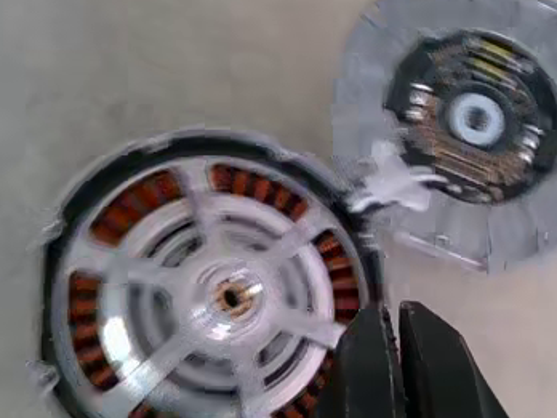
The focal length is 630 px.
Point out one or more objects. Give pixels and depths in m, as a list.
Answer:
- spoked rotor (221, 300): 0.153 m

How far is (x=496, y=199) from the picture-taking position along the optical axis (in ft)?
0.563

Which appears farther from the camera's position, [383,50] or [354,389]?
[383,50]

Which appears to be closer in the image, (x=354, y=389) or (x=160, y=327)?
(x=354, y=389)

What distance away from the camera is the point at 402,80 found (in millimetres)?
177

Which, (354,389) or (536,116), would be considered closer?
(354,389)

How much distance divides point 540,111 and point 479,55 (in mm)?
24

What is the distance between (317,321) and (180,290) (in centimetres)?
3.4

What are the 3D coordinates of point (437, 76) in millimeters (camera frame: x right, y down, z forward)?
(45, -38, 178)

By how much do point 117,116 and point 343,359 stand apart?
0.449 feet

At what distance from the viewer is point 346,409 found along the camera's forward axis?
72mm

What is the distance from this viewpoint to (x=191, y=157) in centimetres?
16.2

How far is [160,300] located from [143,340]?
0.40 inches

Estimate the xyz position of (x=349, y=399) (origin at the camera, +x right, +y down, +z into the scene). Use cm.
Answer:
(0.8, 2.2, 7.3)

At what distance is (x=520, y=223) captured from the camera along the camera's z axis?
0.170 m

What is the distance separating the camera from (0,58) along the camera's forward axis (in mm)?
193

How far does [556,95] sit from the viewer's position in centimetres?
17.7

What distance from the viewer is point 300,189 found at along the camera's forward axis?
163 mm
